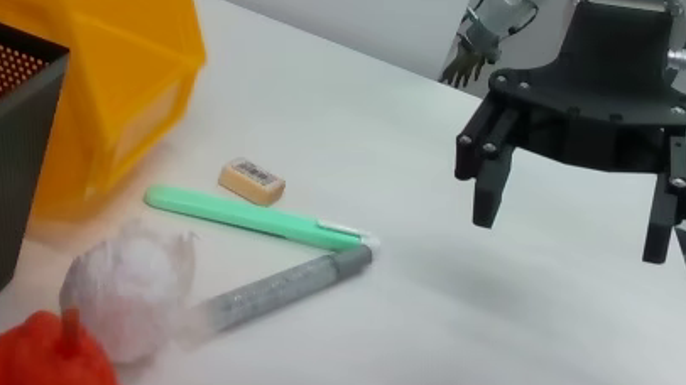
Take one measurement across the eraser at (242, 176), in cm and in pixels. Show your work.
Actual size: about 3.5 cm
Edge pixels: (223, 167), (279, 195)
Apparent size = sqrt((279 - 223)^2 + (195 - 167)^2) = 63 px
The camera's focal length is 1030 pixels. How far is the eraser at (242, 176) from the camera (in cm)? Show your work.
Depth = focal length * actual size / apparent size = 1030 * 3.5 / 63 = 57.2 cm
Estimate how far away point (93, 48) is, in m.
0.570
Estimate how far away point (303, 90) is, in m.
0.751
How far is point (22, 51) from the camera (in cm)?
40.1
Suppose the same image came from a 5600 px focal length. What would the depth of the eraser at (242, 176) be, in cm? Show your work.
Depth = focal length * actual size / apparent size = 5600 * 3.5 / 63 = 311.1 cm
